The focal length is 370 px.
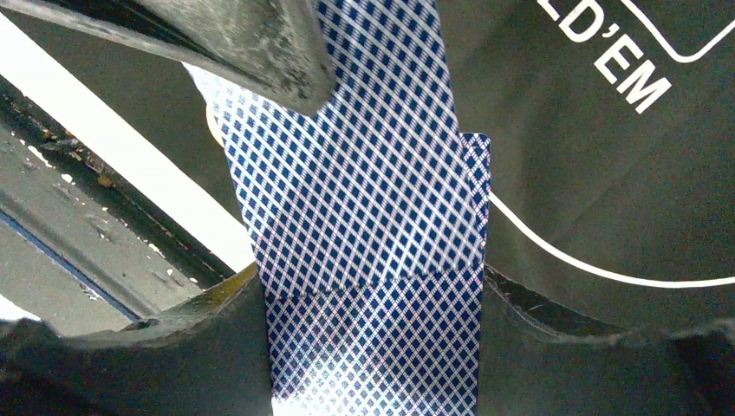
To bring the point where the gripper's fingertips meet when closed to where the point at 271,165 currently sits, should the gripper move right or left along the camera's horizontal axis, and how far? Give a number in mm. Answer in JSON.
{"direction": "left", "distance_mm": 25}

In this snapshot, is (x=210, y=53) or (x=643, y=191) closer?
(x=210, y=53)

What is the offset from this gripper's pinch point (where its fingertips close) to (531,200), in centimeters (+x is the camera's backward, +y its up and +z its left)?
(-8.8, 2.3, -10.3)

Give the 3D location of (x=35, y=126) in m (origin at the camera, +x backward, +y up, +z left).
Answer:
(-0.256, 0.057, 0.232)

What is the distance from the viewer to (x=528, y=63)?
216 mm

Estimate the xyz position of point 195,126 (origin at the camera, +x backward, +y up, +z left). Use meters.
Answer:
(-0.245, 0.054, 0.116)

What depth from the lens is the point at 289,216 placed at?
3.98 inches

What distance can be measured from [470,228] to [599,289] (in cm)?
20.4

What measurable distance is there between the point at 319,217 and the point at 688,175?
0.796 ft

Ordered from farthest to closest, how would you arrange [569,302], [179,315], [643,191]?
[569,302] > [643,191] > [179,315]

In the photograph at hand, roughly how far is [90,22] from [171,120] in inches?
7.66

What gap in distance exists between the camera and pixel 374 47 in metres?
0.087

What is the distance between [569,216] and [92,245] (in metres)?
0.335

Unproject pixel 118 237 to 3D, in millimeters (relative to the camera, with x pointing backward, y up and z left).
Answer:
(-270, -21, 184)

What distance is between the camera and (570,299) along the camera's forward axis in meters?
0.252

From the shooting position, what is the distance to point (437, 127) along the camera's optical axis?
0.092 metres

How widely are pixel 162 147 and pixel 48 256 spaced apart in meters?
0.128

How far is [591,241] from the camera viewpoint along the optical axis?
240mm

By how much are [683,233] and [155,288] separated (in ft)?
1.198

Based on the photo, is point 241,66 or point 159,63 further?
point 159,63

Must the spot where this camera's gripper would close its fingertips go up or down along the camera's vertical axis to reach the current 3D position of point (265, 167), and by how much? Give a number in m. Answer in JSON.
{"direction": "up", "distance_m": 0.029}

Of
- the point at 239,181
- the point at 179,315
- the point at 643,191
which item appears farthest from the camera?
the point at 643,191

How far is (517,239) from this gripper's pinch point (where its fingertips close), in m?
0.136

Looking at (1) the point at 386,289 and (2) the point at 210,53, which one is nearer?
(2) the point at 210,53

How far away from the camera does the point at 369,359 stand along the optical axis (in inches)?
4.23

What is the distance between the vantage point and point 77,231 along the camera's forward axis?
0.271 meters

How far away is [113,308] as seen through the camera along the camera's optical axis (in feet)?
0.928
